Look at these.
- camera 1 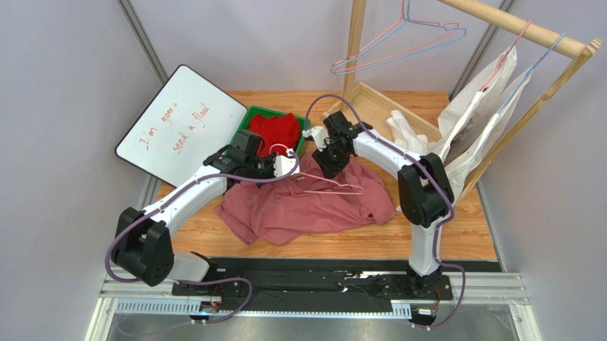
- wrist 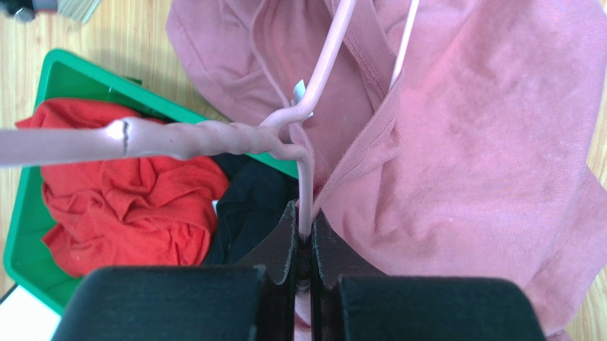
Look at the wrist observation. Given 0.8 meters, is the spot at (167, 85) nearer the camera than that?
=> Yes
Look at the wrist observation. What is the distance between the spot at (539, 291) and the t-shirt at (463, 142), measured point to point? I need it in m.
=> 0.112
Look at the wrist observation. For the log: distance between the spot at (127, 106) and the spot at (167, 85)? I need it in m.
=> 0.045
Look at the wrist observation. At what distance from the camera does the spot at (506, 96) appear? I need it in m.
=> 0.190
